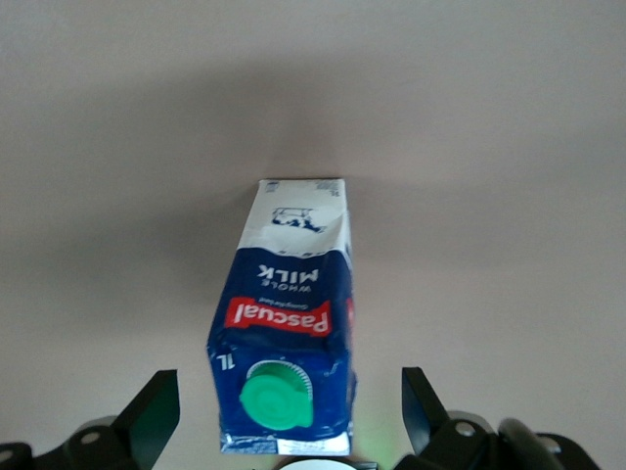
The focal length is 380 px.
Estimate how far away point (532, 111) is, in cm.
30.7
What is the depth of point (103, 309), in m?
0.414
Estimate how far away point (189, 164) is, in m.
0.332
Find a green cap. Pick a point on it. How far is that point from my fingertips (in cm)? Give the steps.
Where the fingertips would meet: pixel (290, 374), depth ≈ 16.4 cm
Green cap: pixel (277, 394), depth ≈ 17.0 cm
Ahead = object depth − fingertip depth = 17.0 − 16.4 = 0.6 cm
Right of the fingertips ≈ -0.6 cm
Down from the fingertips ≈ 1.1 cm
Distance = √(ahead² + right² + down²) = √(0.6² + (-0.6)² + 1.1²) = 1.4 cm
